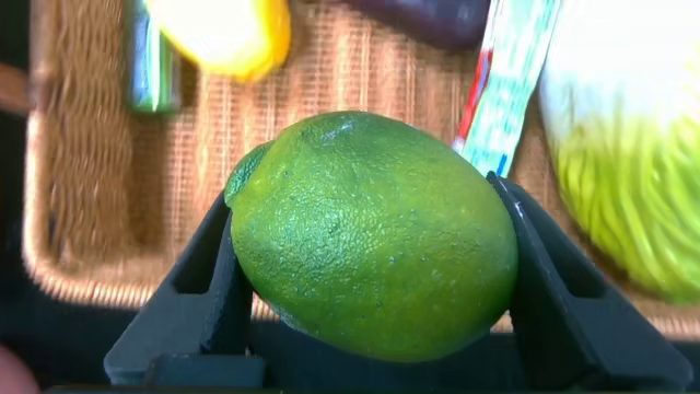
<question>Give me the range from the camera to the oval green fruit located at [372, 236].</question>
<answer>7.9 cm.</answer>
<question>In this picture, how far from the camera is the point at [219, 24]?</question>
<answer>17.2 cm.</answer>
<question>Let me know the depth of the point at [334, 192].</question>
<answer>8.2 cm.</answer>
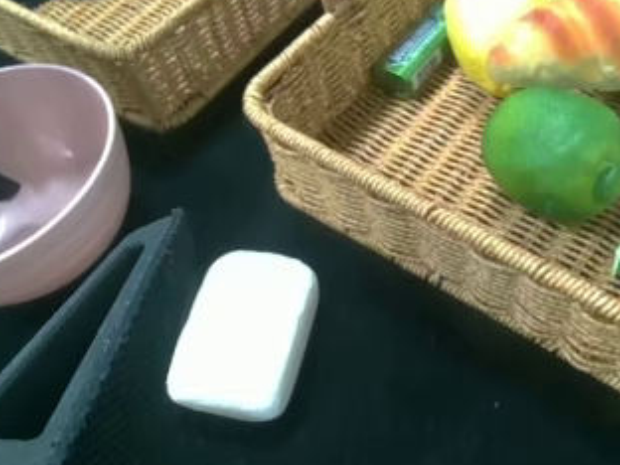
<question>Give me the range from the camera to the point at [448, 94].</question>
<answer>41.3 cm.</answer>
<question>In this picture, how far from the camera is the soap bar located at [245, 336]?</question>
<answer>32.4 cm.</answer>
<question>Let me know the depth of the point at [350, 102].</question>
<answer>41.8 cm.</answer>
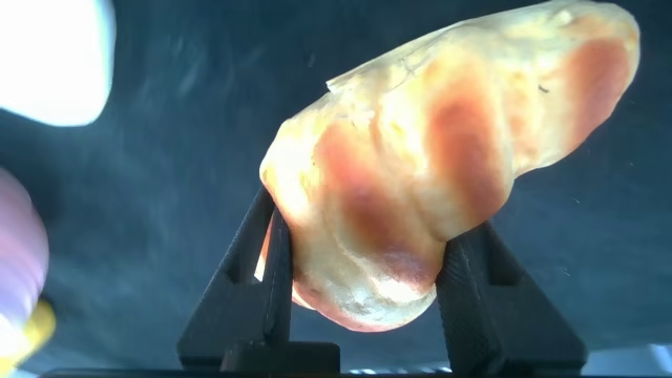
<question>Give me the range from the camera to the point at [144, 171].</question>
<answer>18.4 cm.</answer>
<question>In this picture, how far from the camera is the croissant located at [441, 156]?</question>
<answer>7.8 cm.</answer>
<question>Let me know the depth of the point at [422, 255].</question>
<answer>9.1 cm.</answer>
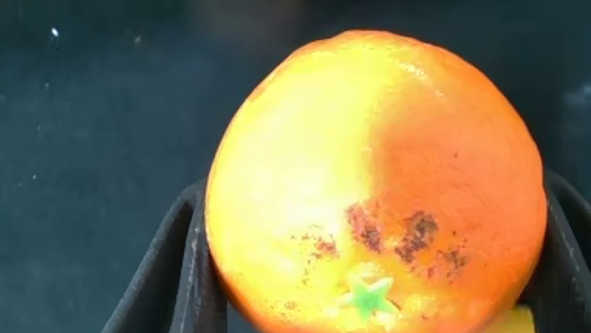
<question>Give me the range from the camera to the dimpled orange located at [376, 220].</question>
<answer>7.7 cm.</answer>
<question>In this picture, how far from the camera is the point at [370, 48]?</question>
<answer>9.1 cm.</answer>
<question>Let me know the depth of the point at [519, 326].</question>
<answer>15.9 cm.</answer>
